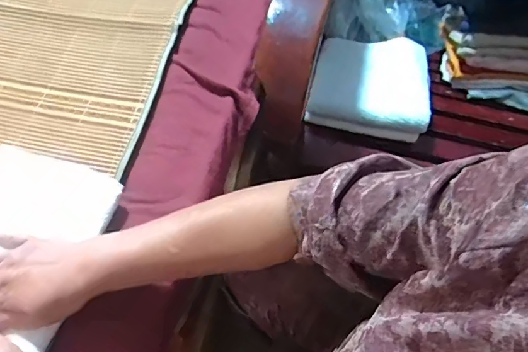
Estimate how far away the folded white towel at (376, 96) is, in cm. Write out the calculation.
Edges: (308, 92), (430, 92)
Real size ≈ 20.2 cm
Size in the image = 430 - 308 = 122 px
Focal length ≈ 430 px
Distance = focal length · real size / size in the image = 430 · 20.2 / 122 = 71.2 cm
